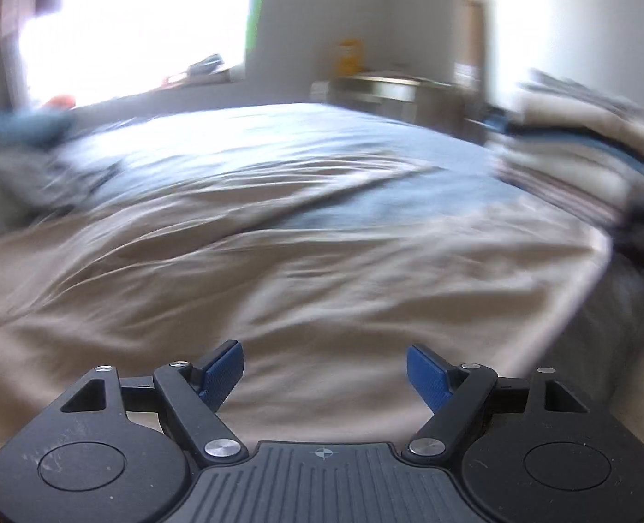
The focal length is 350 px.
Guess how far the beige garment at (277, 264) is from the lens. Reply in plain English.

Measured from the camera, the beige garment at (277, 264) is 28.5 cm away.

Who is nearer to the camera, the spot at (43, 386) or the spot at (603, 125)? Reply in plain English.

The spot at (43, 386) and the spot at (603, 125) differ in depth, and the closer of them is the spot at (43, 386).

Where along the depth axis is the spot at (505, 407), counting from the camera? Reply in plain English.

The spot at (505, 407) sits 7.9 cm from the camera.

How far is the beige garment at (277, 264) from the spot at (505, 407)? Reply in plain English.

The vector from the beige garment at (277, 264) to the spot at (505, 407) has a length of 22.7 cm.

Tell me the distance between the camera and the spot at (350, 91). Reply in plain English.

As far as I can tell, the spot at (350, 91) is 210.1 cm from the camera.

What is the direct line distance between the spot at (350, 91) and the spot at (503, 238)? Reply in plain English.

The 3D distance between the spot at (350, 91) and the spot at (503, 238) comes to 206.7 cm.

